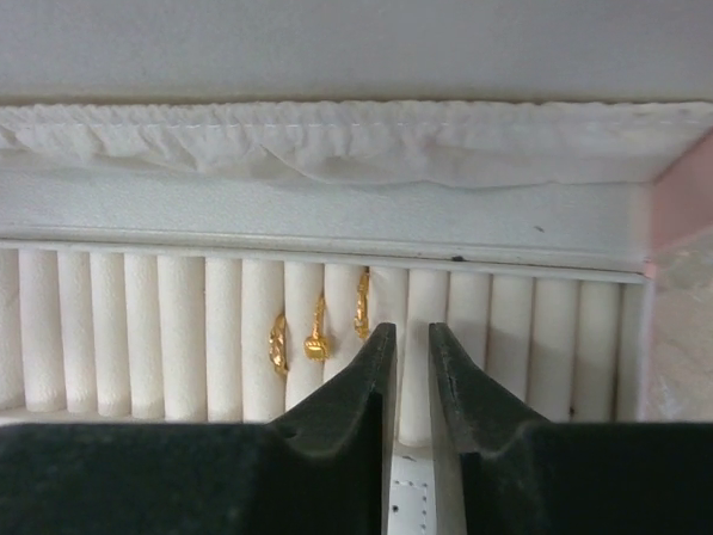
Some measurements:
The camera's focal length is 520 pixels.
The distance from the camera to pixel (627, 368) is 14.1 cm.
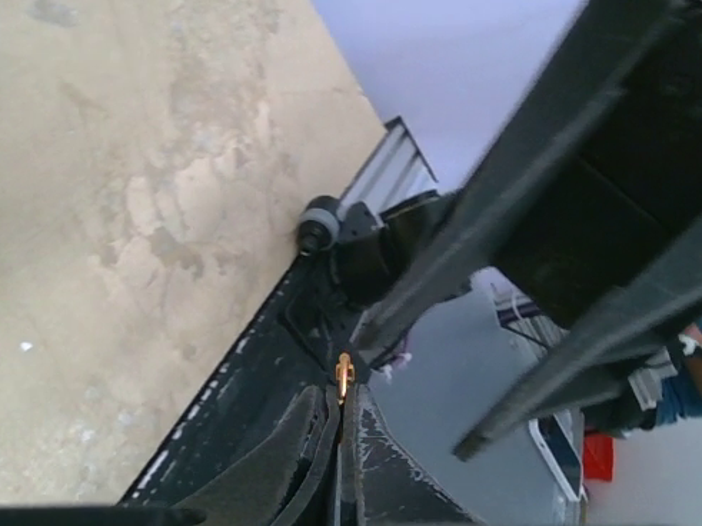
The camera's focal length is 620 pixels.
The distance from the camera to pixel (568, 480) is 83.9 cm.
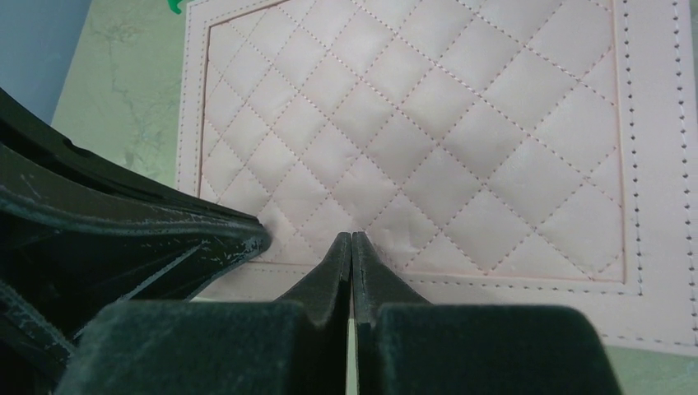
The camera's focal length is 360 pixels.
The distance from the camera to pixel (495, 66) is 13.3 cm.
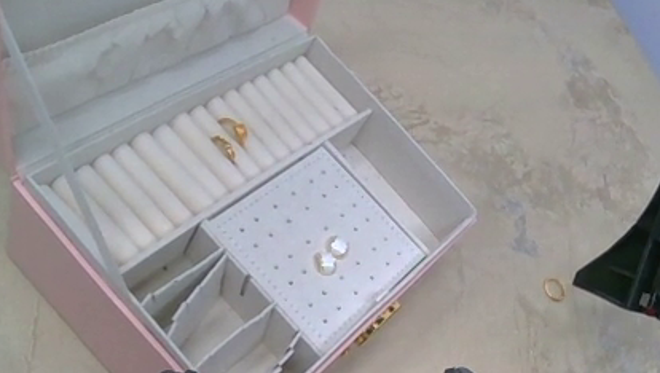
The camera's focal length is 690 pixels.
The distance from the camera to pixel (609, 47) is 82.7 cm.
